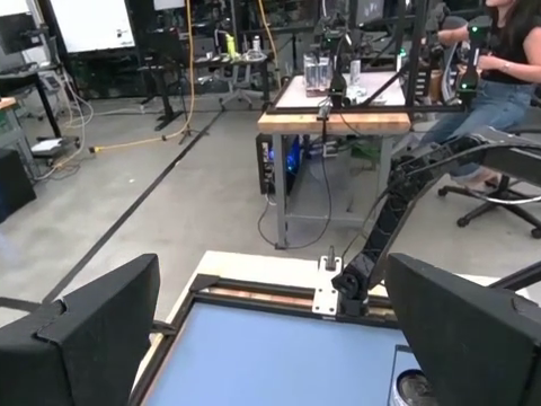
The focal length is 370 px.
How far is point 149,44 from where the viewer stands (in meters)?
3.946

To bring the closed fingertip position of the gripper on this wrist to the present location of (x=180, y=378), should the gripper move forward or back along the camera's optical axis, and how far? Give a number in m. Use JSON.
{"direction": "forward", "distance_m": 0.580}

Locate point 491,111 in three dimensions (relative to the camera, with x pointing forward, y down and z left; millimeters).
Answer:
(2128, -511, -1224)

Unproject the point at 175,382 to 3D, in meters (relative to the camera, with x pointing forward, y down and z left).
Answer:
(0.681, 0.345, 0.184)

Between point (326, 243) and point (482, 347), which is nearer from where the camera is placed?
point (482, 347)

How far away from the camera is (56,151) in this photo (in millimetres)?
3775

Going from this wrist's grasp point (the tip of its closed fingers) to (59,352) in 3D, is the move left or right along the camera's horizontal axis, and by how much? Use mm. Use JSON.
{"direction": "left", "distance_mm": 34}

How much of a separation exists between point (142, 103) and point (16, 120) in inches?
84.73

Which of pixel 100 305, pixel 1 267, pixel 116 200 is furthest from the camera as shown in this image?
pixel 116 200

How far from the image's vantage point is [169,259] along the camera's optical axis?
2311 millimetres

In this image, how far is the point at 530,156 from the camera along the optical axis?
44.1cm

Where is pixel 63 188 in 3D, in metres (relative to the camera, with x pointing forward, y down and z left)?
(3.283, -0.134, 1.961)

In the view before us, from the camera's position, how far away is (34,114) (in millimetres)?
4752

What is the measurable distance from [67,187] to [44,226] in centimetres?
65.1

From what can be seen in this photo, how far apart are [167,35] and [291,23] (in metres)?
1.375

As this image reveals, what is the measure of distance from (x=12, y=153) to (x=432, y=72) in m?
3.171

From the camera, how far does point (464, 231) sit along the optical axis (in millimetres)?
2359

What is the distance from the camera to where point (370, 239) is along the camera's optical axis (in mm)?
673

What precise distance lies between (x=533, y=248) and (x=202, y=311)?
2130 millimetres

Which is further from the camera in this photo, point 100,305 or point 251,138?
point 251,138

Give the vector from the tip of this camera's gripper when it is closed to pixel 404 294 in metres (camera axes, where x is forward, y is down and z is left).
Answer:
(-0.011, 0.004, -0.035)

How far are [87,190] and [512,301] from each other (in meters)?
3.634

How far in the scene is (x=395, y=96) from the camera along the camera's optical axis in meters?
2.014

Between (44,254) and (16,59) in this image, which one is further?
(16,59)

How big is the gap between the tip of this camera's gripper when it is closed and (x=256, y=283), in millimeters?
799

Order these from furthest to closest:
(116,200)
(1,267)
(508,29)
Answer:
(116,200) > (1,267) > (508,29)

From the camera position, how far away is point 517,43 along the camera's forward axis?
203.1 cm
